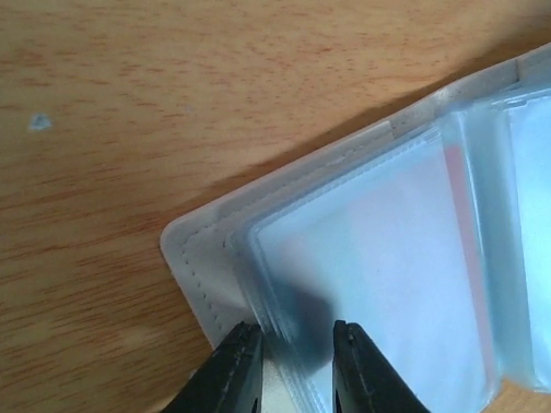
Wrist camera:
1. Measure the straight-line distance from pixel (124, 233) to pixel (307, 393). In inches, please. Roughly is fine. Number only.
2
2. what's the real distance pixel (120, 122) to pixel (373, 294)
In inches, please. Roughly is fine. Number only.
3
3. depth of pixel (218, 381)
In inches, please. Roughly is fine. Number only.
3
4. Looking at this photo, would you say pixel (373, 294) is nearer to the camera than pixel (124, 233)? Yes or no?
no
